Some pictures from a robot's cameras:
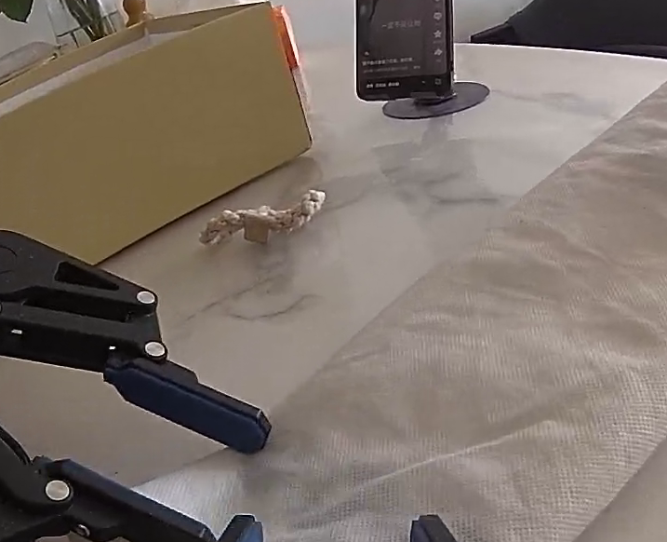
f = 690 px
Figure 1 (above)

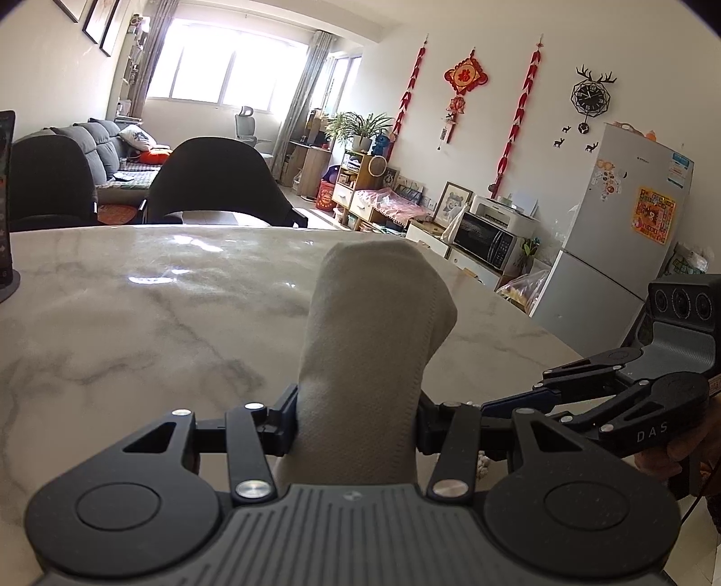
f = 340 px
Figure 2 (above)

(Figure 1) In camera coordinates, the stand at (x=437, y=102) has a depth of 54 cm.
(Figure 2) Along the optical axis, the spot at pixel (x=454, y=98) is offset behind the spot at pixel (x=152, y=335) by 229 cm.
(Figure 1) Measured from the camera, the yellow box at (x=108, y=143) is 42 cm away.
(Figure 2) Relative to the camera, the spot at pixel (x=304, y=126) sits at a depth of 462 cm.
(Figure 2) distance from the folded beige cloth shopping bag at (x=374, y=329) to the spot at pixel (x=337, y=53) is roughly 544 cm
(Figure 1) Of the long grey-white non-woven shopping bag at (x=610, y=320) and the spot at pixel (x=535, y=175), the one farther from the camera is the spot at pixel (x=535, y=175).
